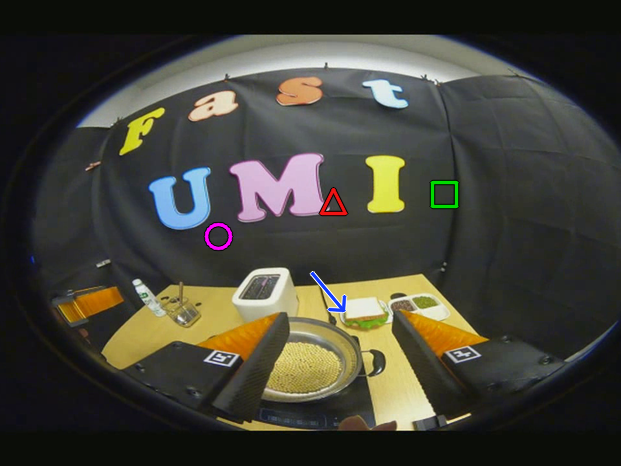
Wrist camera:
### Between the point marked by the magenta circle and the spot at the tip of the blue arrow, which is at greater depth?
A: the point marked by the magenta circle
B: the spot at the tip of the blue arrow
A

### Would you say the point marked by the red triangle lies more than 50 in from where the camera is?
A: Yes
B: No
B

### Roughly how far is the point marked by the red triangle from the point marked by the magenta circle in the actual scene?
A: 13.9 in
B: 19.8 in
B

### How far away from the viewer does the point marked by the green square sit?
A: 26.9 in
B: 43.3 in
A

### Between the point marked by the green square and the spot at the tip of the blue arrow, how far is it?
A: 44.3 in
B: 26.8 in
B

